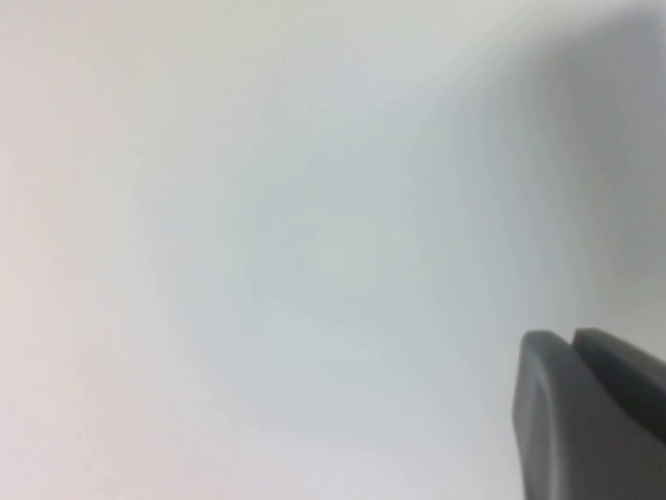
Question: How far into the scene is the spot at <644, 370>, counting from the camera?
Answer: 97 millimetres.

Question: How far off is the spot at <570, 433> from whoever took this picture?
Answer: 80 millimetres.

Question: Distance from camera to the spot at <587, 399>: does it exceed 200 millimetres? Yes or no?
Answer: No.

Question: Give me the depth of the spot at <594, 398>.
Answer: 89 millimetres.

